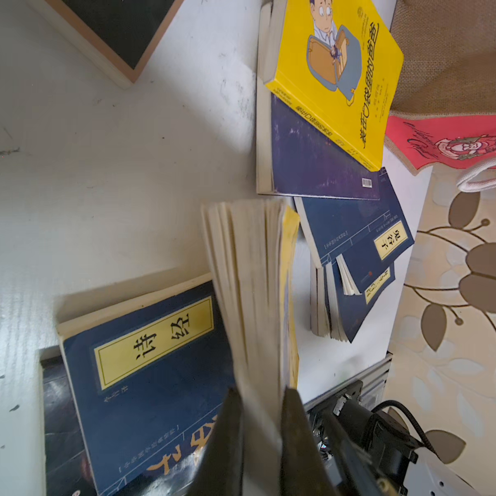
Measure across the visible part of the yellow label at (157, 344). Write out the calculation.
Real size: about 2.7 cm
Edges: (147, 325), (163, 356)
Size in the image = sqrt((163 - 147)^2 + (356 - 325)^2) = 35 px
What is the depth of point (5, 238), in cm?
15.1
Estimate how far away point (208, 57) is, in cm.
21.2
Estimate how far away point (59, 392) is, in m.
0.172
